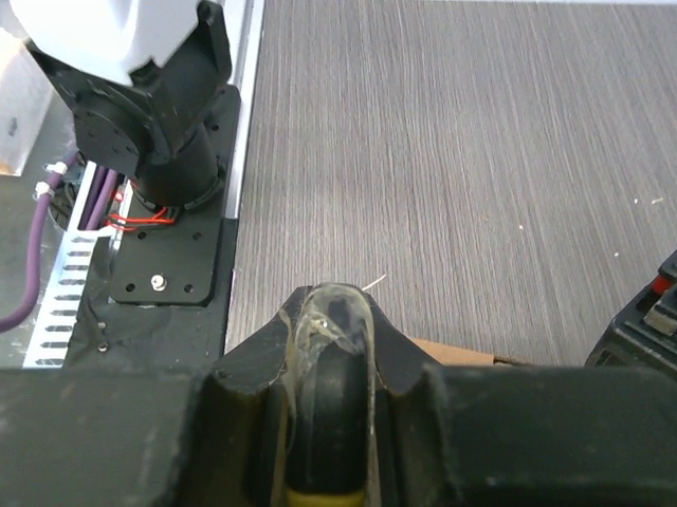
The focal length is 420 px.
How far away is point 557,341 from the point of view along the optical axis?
0.282 metres

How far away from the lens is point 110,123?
19.7cm

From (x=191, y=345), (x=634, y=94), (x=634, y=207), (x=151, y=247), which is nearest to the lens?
(x=191, y=345)

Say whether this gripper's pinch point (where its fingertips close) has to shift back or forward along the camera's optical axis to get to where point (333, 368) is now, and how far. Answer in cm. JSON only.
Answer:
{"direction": "back", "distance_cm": 6.7}

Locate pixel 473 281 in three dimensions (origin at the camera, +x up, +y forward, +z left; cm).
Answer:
(-2.1, 29.9, -9.6)

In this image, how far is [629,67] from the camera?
0.393 metres

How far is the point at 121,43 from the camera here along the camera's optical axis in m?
0.166

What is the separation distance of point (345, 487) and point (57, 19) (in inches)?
7.75

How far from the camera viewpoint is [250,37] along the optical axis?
39.6cm

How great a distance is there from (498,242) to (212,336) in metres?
0.218

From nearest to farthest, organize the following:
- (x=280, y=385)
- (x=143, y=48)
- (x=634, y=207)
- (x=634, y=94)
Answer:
(x=280, y=385) < (x=143, y=48) < (x=634, y=207) < (x=634, y=94)

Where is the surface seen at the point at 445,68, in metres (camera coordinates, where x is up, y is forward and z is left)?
(0.174, 0.387, -0.099)

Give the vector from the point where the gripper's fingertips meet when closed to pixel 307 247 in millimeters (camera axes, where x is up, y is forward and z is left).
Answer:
(22, 158, 22)

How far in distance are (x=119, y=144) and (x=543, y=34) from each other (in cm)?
40.8

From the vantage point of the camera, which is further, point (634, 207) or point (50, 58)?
point (634, 207)

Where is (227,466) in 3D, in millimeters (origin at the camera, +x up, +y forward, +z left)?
(-23, 45, 12)

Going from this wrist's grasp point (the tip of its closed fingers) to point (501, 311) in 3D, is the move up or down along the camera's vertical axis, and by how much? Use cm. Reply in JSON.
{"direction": "down", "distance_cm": 2.3}

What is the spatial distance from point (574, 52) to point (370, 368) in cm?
44.6

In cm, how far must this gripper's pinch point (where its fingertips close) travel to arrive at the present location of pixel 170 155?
13.5

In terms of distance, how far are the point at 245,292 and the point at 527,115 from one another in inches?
11.27

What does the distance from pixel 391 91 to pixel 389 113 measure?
0.026 metres

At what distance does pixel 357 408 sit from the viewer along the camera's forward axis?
7.6 cm

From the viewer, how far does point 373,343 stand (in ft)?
0.312

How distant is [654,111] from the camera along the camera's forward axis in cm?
37.0

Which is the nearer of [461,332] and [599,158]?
[461,332]

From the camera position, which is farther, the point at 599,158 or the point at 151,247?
the point at 599,158

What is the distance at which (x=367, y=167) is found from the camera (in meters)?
0.339
